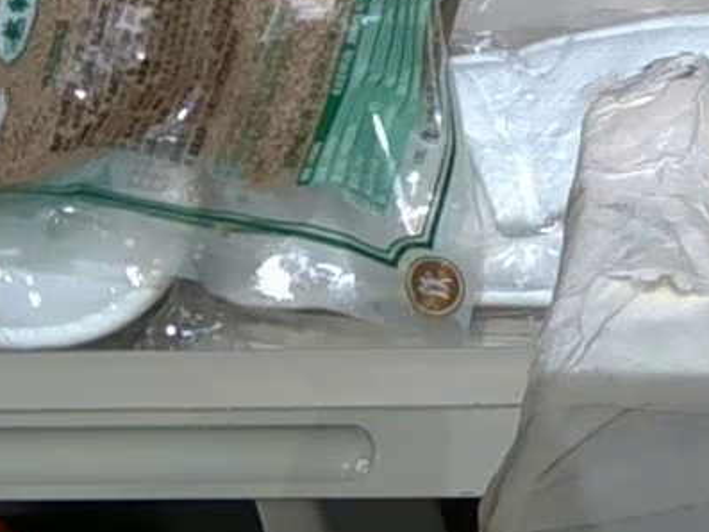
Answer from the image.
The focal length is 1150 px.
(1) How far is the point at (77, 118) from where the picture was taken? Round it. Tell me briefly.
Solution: Somewhere near 18 inches.
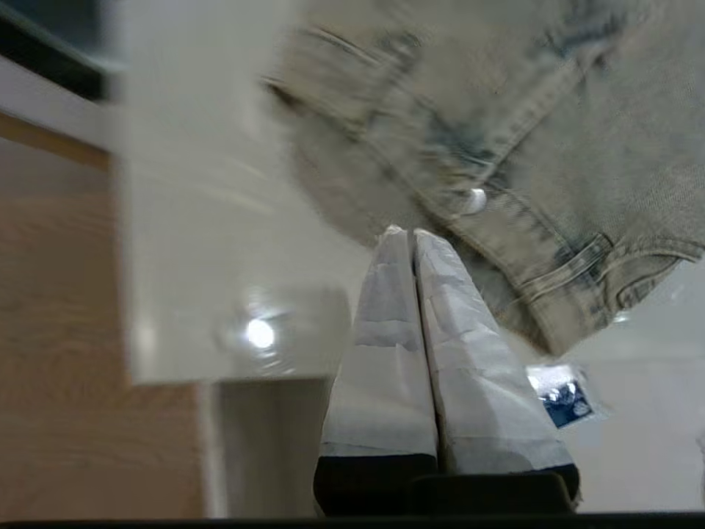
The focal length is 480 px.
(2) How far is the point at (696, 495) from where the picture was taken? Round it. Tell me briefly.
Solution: Somewhere near 19 inches.
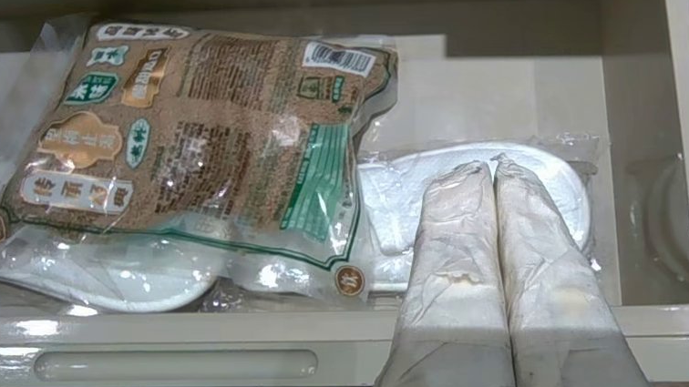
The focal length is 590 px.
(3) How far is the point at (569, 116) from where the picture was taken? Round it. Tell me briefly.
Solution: Somewhere near 18 inches.
